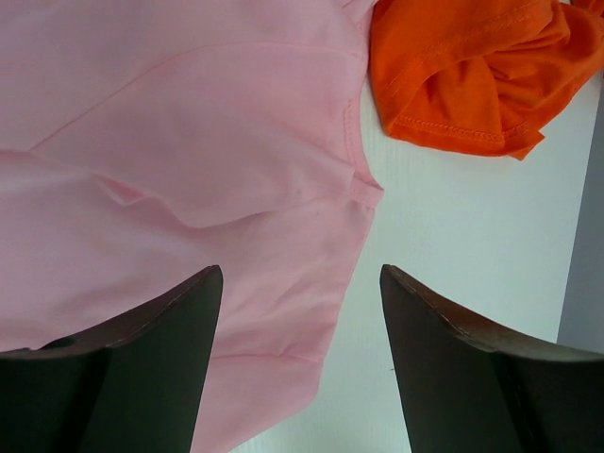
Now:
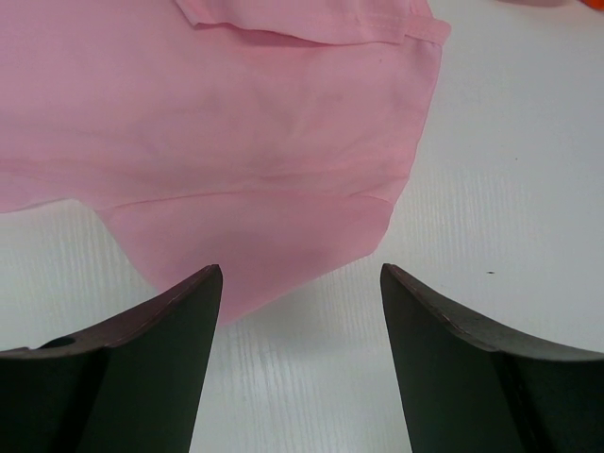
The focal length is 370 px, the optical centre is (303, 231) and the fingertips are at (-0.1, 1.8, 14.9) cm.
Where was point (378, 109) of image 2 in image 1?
[313, 264]
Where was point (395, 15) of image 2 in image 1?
[336, 181]
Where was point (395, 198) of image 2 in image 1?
[325, 351]
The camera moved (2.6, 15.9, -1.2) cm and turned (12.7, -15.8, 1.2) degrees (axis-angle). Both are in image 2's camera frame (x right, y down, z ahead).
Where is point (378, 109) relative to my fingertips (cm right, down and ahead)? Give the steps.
In image 1: (313, 264)
Lens distortion: small
Corrected for the turn = (313, 264) rotated by (-12.7, 15.8, -1.2) degrees = (424, 353)
Disparity in y = 353 - 109 = 244 px
Pixels from centre = 353 - 231 = 122 px
Depth = (focal length * move down - pixels from centre * move ahead) / disparity = (370 * 15.9 - 122 * (-1.2)) / 244 = (5883 - (-146.4)) / 244 = 6029.4 / 244 = 24.7 cm
Right of the camera = (x - centre x) * depth / focal length = (378 - 303) * 24.7 / 370 = 5.0 cm
Down from the camera = (y - centre y) * depth / focal length = (109 - 231) * 24.7 / 370 = -8.1 cm
Offset = (right, down, depth) - fingertips = (5.0, -8.1, 24.7) - (-0.1, 1.8, 14.9) = (5.1, -9.9, 9.8) cm
Between the fingers? no
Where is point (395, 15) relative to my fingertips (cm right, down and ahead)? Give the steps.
In image 1: (336, 181)
Lens distortion: small
Corrected for the turn = (336, 181) rotated by (-12.7, 15.8, -1.2) degrees = (444, 262)
Disparity in y = 262 - 15 = 247 px
Pixels from centre = 262 - 231 = 31 px
Depth = (focal length * move down - pixels from centre * move ahead) / disparity = (370 * 15.9 - 31 * (-1.2)) / 247 = (5883 - (-37.2)) / 247 = 5920.2 / 247 = 24.0 cm
Right of the camera ~ 6.1 cm
Down from the camera ~ -14.2 cm
Offset = (right, down, depth) - fingertips = (6.1, -14.2, 24.0) - (-0.1, 1.8, 14.9) = (6.2, -16.0, 9.1) cm
Between the fingers? no
